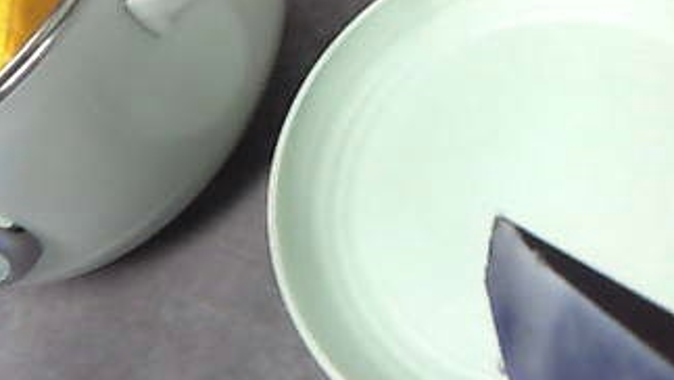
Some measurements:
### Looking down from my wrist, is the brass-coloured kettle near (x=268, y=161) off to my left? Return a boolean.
no brass-coloured kettle in view

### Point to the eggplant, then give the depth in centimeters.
not in view

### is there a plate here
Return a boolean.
true

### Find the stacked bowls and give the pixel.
not in this picture

